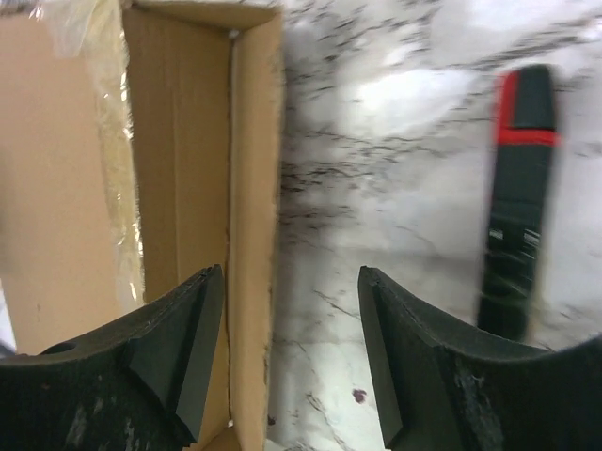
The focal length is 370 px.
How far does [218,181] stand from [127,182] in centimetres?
4.5

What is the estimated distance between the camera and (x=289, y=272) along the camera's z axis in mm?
205

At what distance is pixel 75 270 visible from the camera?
20.8 centimetres

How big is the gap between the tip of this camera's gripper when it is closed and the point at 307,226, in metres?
0.047

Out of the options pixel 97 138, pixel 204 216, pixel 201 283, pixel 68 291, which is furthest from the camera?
pixel 68 291

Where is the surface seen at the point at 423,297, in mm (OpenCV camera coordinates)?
(54, 31, 167)

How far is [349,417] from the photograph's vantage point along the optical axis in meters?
0.209

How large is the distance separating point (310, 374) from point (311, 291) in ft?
0.177

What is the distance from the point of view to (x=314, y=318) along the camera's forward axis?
0.669 feet

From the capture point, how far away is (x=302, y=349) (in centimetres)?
21.5

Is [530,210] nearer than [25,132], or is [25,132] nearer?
[530,210]

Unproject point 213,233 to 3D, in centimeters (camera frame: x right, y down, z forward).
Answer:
(-4.8, 0.3, 19.4)

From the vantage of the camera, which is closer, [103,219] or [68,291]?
[103,219]

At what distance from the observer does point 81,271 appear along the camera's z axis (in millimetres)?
205

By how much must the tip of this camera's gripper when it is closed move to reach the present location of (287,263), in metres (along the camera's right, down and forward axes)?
(-0.003, 0.000, 0.056)

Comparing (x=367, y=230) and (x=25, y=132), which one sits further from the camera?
(x=25, y=132)

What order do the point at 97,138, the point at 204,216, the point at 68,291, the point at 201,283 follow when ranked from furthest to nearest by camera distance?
the point at 68,291 → the point at 204,216 → the point at 97,138 → the point at 201,283

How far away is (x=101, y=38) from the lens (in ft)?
0.469

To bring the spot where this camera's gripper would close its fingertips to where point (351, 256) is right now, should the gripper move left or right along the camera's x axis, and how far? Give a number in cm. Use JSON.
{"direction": "right", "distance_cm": 2.9}

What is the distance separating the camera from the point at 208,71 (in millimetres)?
166

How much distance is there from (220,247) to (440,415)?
156 mm

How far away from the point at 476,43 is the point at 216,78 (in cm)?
11.0

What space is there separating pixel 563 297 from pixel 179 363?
5.42 inches

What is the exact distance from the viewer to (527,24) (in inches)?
4.86

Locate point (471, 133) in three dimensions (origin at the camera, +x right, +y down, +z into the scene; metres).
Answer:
(0.064, -0.036, 0.140)

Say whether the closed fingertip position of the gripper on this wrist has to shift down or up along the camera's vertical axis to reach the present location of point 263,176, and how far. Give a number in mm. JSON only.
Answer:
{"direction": "up", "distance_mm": 43}

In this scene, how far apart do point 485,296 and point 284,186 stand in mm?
111
